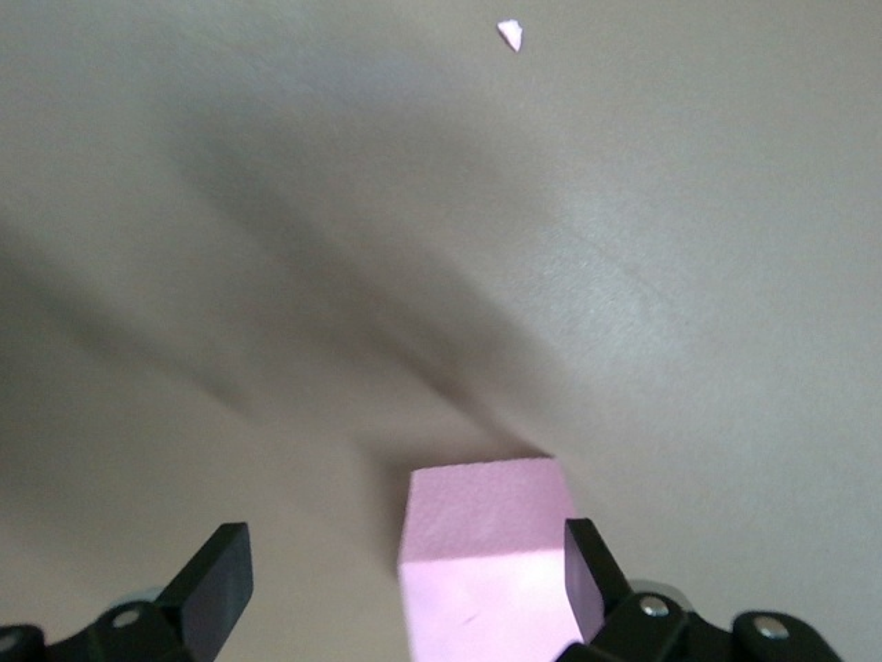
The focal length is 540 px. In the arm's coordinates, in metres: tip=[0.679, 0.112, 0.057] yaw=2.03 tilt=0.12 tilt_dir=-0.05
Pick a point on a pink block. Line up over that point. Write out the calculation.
Pink block: at (485, 560)
Going straight down, the gripper lands at: (425, 445)
Gap right in the image ≈ 0.024 m
Gap up in the image ≈ -0.013 m
Image right, in the arm's axes = (cos(yaw), sin(yaw)) = (cos(2.03), sin(2.03)) = (-0.443, 0.896)
Image up, in the arm's axes = (-sin(yaw), cos(yaw)) = (-0.896, -0.443)
Move = gap right × image right + gap up × image up = 0.024 × (-0.443, 0.896) + (-0.013) × (-0.896, -0.443) = (0.001, 0.027) m
New position = tip + move = (0.679, 0.112) + (0.001, 0.027) = (0.680, 0.139) m
Distance to move = √(0.001² + 0.027²) = 0.027 m
Lined up before the move (within 0.02 m)? 0.027 ≥ 0.02, so no
